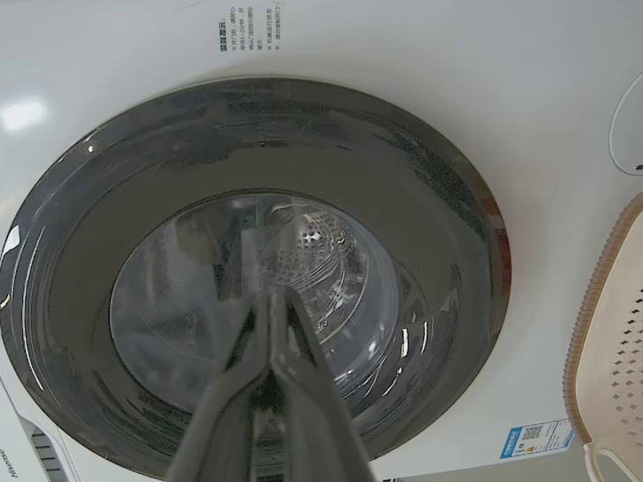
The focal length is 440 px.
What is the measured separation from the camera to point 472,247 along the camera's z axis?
40.6cm

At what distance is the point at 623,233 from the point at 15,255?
530 millimetres

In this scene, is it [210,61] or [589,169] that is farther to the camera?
[589,169]

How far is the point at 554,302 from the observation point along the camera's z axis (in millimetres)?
525

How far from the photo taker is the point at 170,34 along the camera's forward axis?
304mm

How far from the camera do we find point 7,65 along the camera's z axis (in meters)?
0.293

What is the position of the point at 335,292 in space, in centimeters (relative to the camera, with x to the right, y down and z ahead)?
(1.4, 5.7, 48.3)

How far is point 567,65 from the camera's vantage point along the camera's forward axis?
1.264 feet

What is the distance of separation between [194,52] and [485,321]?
0.373 m

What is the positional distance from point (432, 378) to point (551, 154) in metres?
0.262

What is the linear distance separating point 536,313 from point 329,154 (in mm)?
340

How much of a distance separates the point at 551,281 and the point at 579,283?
36mm

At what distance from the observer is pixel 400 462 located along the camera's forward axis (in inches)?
24.72

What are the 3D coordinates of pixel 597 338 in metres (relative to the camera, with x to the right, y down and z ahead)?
(0.281, 0.100, 0.482)

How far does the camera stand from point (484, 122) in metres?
0.398

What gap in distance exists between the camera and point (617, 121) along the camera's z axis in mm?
426

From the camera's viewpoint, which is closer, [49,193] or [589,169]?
[49,193]

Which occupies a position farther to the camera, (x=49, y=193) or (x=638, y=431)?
(x=638, y=431)

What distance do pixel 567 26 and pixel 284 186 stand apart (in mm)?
263

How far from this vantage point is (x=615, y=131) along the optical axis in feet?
1.417

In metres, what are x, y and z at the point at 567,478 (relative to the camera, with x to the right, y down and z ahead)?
(0.378, 0.369, 0.722)
